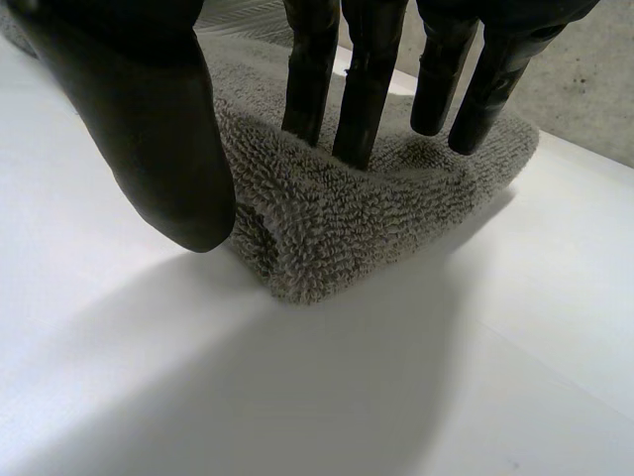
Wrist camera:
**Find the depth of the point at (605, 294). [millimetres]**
~295 millimetres

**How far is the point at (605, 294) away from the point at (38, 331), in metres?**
~0.376 metres

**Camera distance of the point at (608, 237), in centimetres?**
~34.8 centimetres

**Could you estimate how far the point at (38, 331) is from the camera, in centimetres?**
~19.7 centimetres

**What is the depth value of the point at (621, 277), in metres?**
~0.312 metres

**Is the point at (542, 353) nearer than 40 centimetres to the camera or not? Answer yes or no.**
Yes

